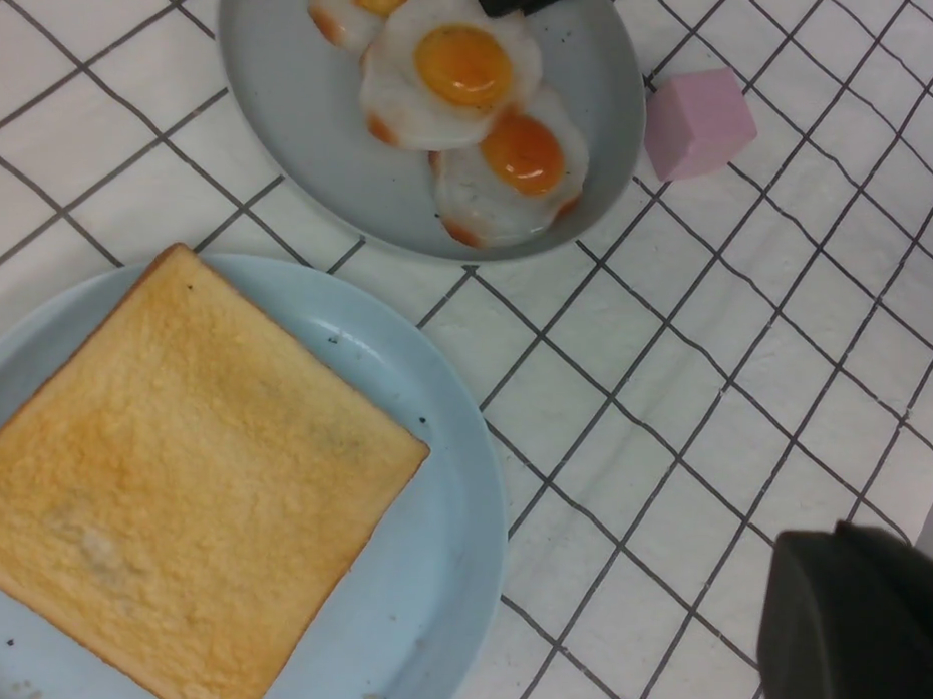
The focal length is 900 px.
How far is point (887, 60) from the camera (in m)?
0.514
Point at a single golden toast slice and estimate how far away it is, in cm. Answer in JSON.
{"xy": [164, 480], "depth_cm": 27.8}
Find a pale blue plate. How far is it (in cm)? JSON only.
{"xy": [444, 480], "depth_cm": 34.3}
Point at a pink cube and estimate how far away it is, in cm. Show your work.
Pixel: (699, 119)
Edges: (644, 142), (744, 101)
Apparent size = sqrt((744 - 644)**2 + (142 - 101)**2) = 108 px
True size ~ 4.8 cm
Depth = focal length * true size / apparent size = 900 * 4.8 / 108 = 40.0 cm
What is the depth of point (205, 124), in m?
0.362
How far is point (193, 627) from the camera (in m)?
0.277
